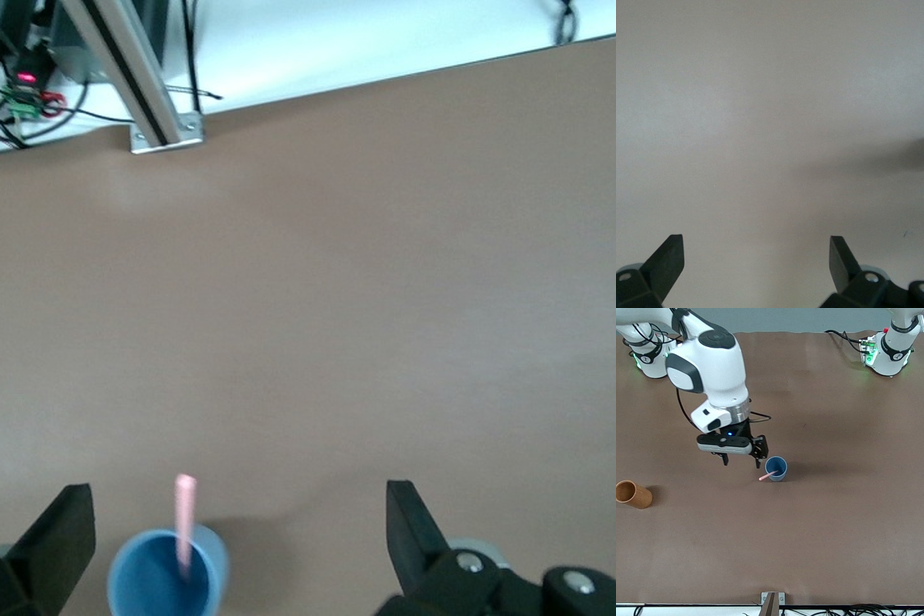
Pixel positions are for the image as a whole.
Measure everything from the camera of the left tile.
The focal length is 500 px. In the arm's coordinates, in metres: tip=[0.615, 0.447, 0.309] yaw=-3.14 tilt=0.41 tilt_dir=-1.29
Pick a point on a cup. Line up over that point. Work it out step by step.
Cup: at (170, 575)
Spot straight below the gripper: (301, 466)
Gap right in the picture ≈ -0.105 m
Gap up in the picture ≈ -0.082 m
Picture right, in the arm's axes = (cos(yaw), sin(yaw)) = (cos(-3.14), sin(-3.14)) = (-1.000, -0.002)
Picture up, in the arm's axes = (-sin(yaw), cos(yaw)) = (0.002, -1.000)
Move = gap right × picture right + gap up × picture up = -0.105 × (-1.000, -0.002) + (-0.082) × (0.002, -1.000) = (0.105, 0.082) m
Target = tip + move = (0.615, 0.447) + (0.105, 0.082) = (0.720, 0.529) m
Length of the move = √(0.105² + 0.082²) = 0.133 m
Lined up already (within 0.02 m)? 0.133 ≥ 0.02, so no
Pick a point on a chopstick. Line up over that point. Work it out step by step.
Chopstick: at (184, 518)
Spot straight below the gripper: (301, 466)
Gap right in the picture ≈ -0.074 m
Gap up in the picture ≈ -0.030 m
Picture right, in the arm's axes = (cos(yaw), sin(yaw)) = (cos(-3.14), sin(-3.14)) = (-1.000, -0.002)
Picture up, in the arm's axes = (-sin(yaw), cos(yaw)) = (0.002, -1.000)
Move = gap right × picture right + gap up × picture up = -0.074 × (-1.000, -0.002) + (-0.030) × (0.002, -1.000) = (0.074, 0.030) m
Target = tip + move = (0.615, 0.447) + (0.074, 0.030) = (0.689, 0.477) m
Length of the move = √(0.074² + 0.030²) = 0.080 m
Lined up already (within 0.02 m)? 0.080 ≥ 0.02, so no
